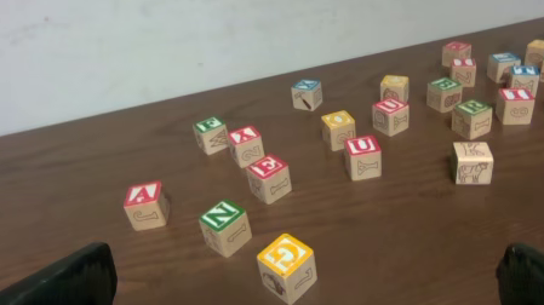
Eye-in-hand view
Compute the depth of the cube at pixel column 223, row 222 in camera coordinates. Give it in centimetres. Its depth is about 31.2 cm.
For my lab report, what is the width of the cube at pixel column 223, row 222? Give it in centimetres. roughly 4.2 cm
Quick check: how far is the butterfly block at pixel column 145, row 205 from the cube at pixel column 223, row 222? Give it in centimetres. Around 8.2 cm.
